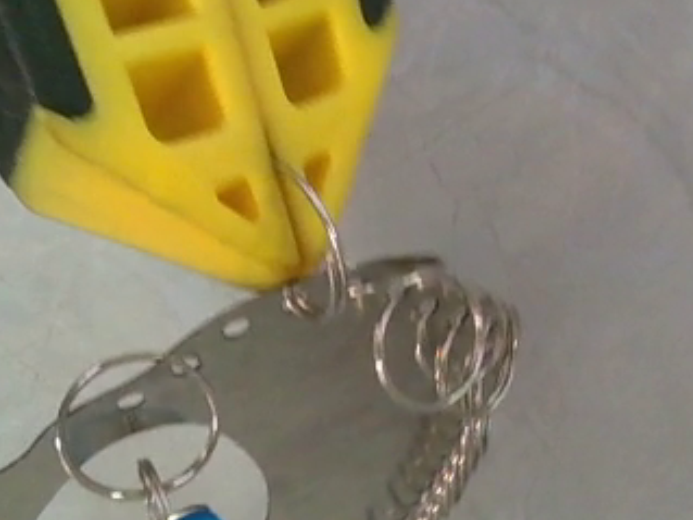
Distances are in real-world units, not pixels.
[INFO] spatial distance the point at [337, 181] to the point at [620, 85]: 35cm
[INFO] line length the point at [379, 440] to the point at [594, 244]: 24cm
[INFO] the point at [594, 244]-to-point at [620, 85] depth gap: 7cm
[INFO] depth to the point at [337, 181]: 12cm
